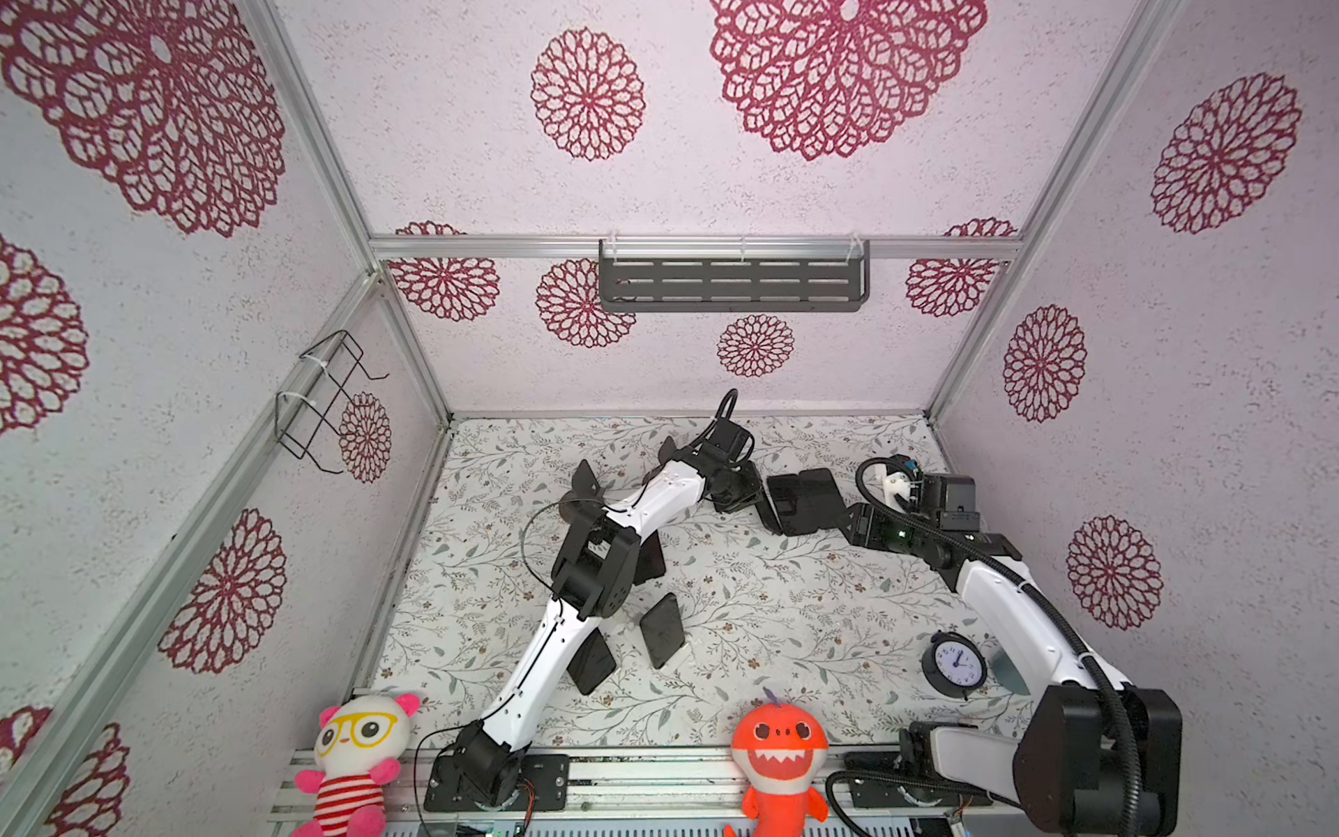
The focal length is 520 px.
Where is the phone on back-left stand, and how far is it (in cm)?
(812, 493), 111.8 cm
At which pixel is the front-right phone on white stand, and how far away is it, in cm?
(663, 632), 92.4 cm
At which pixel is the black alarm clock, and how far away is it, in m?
(950, 662), 0.840 m
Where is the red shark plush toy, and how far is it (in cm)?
(780, 752), 70.4 cm
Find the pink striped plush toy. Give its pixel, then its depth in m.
(358, 744), 0.722 m
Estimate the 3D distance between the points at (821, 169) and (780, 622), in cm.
77.4
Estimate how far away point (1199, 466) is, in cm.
66.6
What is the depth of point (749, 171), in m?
0.864
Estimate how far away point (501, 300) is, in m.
1.050
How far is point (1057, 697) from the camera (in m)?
0.420
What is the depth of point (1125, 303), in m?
0.762
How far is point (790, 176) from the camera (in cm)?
87.5
